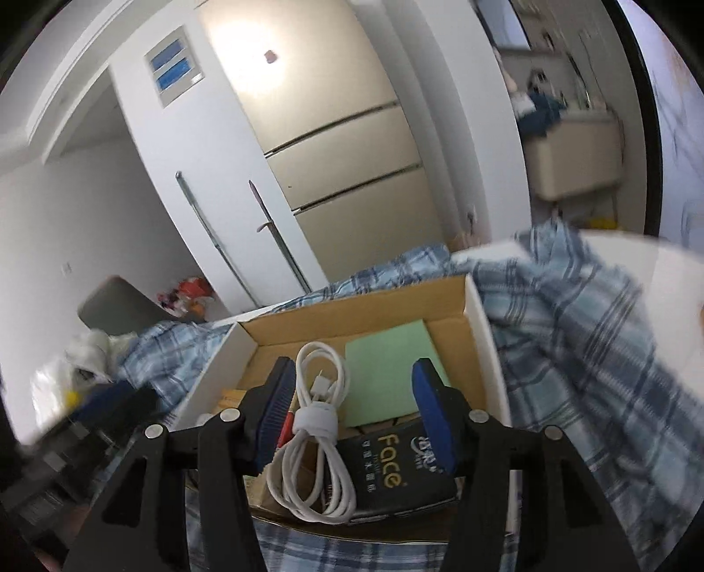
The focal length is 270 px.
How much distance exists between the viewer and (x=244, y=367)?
10.68 inches

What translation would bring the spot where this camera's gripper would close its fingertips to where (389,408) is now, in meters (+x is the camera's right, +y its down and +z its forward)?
(0.022, 0.035, 0.027)

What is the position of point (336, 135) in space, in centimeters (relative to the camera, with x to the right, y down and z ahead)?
(-5.0, -55.4, 83.2)

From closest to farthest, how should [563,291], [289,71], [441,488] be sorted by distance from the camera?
[441,488] → [563,291] → [289,71]

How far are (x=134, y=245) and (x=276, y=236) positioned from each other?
7.485 ft

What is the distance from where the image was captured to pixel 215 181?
1.361 m

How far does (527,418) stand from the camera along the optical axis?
0.130 meters

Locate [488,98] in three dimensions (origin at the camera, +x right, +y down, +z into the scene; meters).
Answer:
(0.556, -0.788, 0.775)

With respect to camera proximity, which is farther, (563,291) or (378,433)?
(563,291)

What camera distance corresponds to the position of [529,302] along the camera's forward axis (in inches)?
6.85

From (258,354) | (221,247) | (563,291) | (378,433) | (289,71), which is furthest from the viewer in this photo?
(221,247)

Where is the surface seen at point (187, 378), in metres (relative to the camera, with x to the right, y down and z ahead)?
(-0.209, 0.108, 0.287)

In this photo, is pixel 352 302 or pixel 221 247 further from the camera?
pixel 221 247

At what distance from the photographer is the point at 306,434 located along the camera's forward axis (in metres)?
0.123

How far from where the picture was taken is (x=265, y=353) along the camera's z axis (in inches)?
11.12

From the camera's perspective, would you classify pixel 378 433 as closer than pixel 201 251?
Yes

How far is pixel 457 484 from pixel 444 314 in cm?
15.3

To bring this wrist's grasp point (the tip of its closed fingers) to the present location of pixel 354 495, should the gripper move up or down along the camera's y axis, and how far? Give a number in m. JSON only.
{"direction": "down", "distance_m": 0.055}

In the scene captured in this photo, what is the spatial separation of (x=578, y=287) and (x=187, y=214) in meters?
1.863

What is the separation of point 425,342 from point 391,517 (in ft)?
0.442

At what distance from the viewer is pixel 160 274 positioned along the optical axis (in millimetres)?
2562

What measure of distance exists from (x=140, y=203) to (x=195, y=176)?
1.894 m

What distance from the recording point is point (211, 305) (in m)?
2.538

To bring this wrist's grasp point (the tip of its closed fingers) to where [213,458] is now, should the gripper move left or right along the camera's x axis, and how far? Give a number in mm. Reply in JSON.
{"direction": "left", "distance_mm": 37}

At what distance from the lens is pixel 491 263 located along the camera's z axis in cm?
21.9

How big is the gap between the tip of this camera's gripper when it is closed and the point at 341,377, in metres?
0.040

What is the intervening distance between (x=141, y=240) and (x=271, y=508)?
330.9 centimetres
